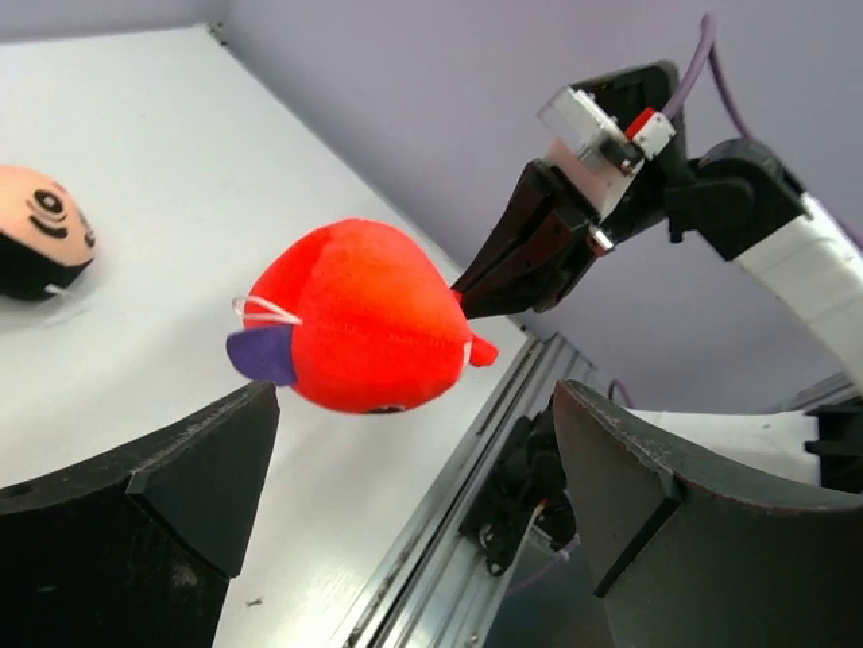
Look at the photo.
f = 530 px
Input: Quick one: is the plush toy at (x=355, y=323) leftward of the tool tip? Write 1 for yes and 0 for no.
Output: 1
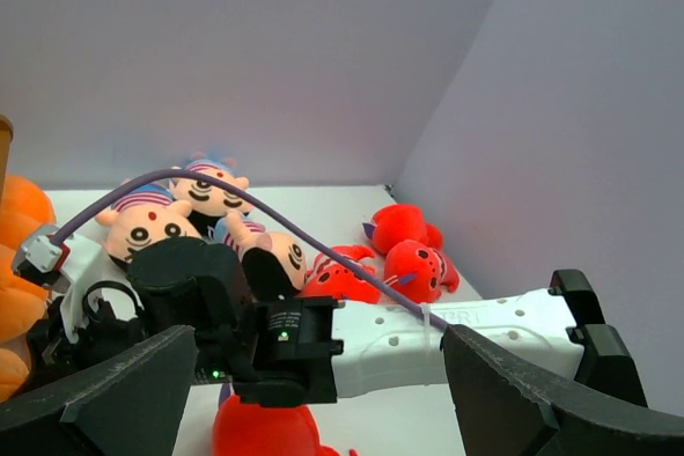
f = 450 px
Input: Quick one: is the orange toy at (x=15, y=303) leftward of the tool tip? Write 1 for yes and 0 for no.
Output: 1
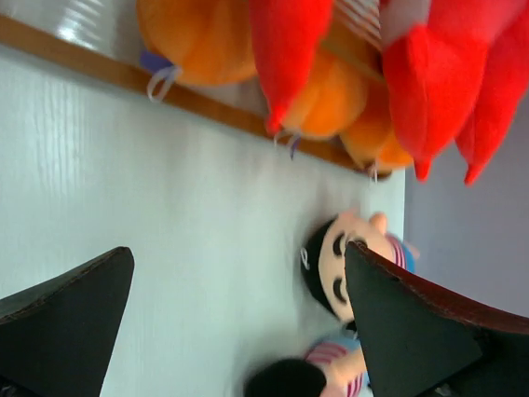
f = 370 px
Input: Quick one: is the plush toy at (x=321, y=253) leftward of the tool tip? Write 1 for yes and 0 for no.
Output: 0
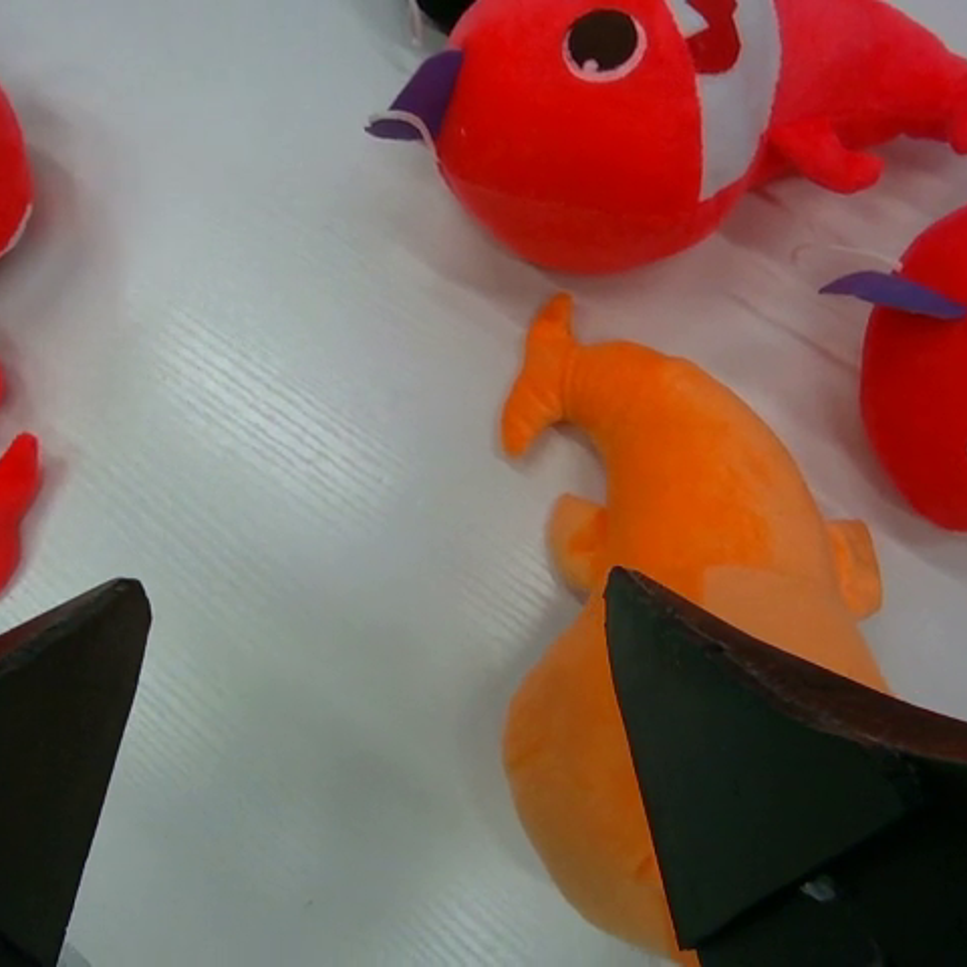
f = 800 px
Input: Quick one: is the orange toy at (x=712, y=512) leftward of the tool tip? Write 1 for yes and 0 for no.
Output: 0
